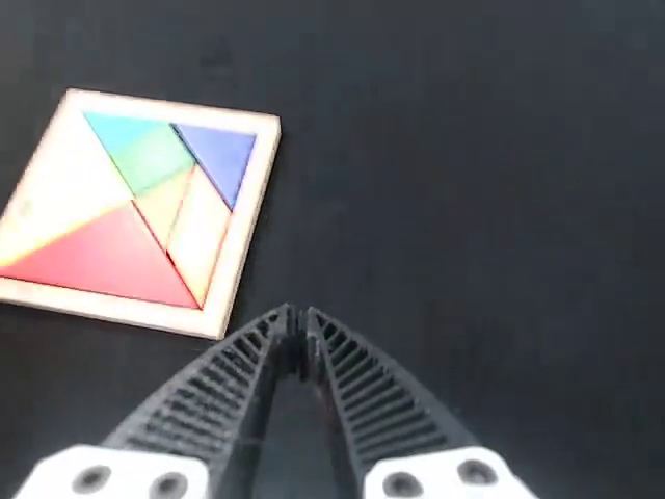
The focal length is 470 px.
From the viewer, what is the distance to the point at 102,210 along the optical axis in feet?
0.739

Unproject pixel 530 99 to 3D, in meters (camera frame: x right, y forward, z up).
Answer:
(0.107, 0.250, 0.075)

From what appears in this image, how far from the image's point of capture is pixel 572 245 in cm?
21.7

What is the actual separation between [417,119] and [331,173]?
0.054 meters

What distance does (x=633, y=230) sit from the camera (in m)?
0.219

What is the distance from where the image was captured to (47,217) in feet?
0.738

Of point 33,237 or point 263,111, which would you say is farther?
point 263,111

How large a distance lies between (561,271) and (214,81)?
0.199 metres

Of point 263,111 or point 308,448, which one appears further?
point 263,111

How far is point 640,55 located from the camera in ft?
0.859

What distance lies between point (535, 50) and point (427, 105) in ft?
0.239

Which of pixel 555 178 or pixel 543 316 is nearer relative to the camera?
pixel 543 316

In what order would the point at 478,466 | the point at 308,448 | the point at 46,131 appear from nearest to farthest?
1. the point at 478,466
2. the point at 308,448
3. the point at 46,131

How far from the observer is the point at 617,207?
22.4 cm

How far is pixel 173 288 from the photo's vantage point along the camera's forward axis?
209 mm

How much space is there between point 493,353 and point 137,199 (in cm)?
17.6

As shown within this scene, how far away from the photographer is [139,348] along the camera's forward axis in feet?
0.671

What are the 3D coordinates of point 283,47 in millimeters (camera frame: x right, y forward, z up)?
(-24, 265, 109)

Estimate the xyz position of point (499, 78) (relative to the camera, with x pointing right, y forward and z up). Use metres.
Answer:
(0.093, 0.255, 0.088)

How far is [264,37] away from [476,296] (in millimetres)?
182

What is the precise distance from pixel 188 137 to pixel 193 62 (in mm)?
51

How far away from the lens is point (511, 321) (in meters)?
0.204

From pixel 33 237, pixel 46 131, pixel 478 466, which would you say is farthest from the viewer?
pixel 46 131
